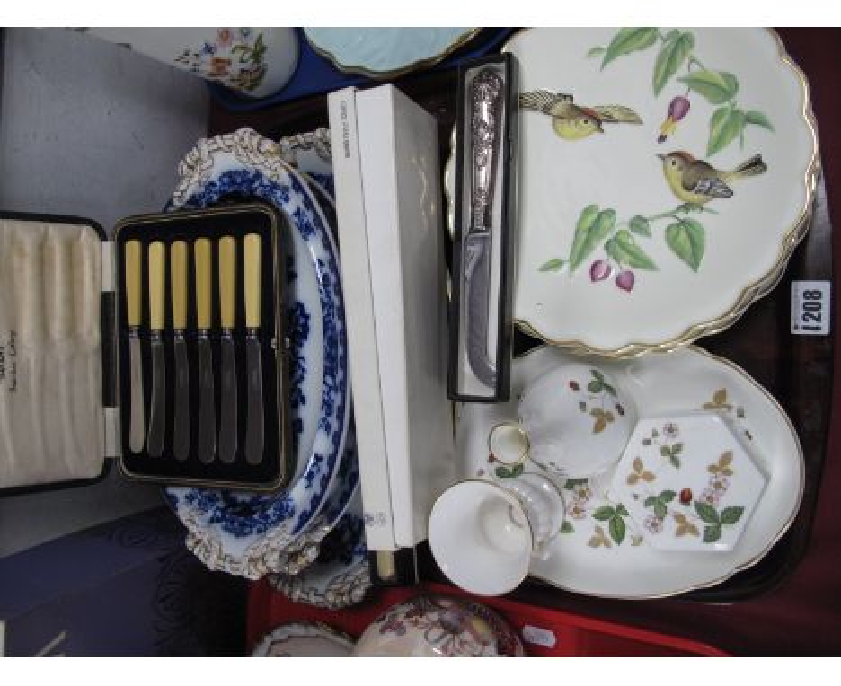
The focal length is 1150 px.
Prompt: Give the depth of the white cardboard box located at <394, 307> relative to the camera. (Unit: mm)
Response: ~792 millimetres.

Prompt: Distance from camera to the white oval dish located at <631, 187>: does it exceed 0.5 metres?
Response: Yes.

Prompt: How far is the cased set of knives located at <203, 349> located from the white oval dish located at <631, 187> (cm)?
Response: ~34.2 centimetres.

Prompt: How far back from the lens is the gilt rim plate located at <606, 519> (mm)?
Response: ~830 millimetres.

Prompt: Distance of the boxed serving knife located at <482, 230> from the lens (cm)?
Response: ~80.2 centimetres.

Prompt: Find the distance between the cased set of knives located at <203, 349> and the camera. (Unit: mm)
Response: ~879 millimetres.

